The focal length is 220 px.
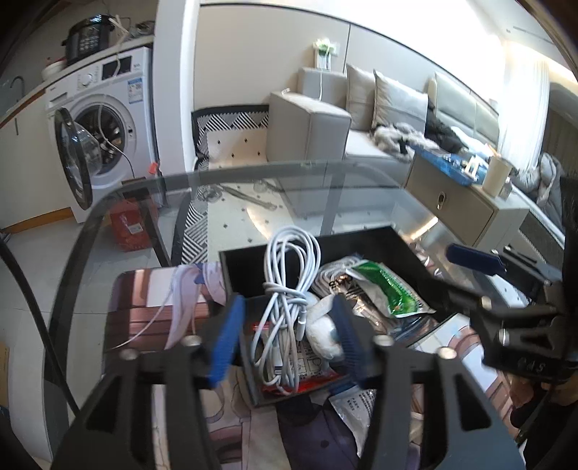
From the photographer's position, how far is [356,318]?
9.0cm

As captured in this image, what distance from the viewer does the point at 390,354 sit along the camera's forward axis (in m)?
0.07

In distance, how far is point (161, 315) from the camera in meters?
0.19

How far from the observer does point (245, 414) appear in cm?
13.8

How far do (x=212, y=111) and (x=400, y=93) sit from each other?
121.4cm

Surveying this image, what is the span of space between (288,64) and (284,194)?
1304 mm

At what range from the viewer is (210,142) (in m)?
1.38

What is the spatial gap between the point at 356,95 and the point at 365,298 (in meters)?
1.43

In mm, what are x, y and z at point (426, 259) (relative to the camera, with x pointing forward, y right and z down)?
(296, 217, 30)

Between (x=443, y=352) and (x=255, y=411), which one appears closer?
(x=443, y=352)

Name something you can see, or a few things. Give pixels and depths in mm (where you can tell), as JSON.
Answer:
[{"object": "sofa", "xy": [326, 122], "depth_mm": 768}, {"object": "green packet", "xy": [387, 288], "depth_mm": 167}, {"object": "low cabinet", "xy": [466, 203], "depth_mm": 559}, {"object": "coiled white cable", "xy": [285, 296]}, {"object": "printed mat", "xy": [143, 314], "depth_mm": 190}, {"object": "black box", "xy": [231, 269]}]

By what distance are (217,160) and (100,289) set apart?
4.851 ft

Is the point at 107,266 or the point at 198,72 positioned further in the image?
the point at 198,72

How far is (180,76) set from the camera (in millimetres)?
675

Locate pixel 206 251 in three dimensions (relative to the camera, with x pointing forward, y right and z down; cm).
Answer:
(27.5, -10.5, 1.4)

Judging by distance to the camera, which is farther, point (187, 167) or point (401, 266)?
point (187, 167)

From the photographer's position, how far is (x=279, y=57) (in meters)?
1.10

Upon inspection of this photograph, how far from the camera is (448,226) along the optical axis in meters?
0.66
